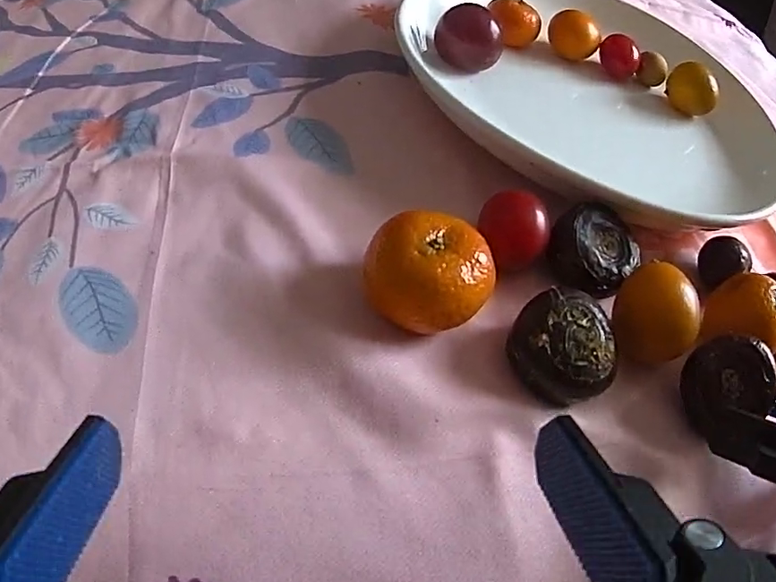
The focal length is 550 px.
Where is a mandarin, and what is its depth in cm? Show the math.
Pixel: (429, 282)
Endpoints: (362, 273), (496, 273)
Apparent size = 496 - 362 = 134 px
True size ~ 4.6 cm
Distance from the camera = focal length * true size / apparent size = 550 * 4.6 / 134 = 18.9 cm
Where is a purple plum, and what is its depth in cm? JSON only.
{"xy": [468, 36], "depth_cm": 28.0}
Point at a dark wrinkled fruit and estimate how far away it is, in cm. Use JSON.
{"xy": [729, 382], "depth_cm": 16.0}
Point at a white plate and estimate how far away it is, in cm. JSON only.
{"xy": [592, 145], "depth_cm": 26.8}
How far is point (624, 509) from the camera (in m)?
0.076
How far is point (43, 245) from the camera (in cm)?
20.8
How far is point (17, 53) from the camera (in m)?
0.316
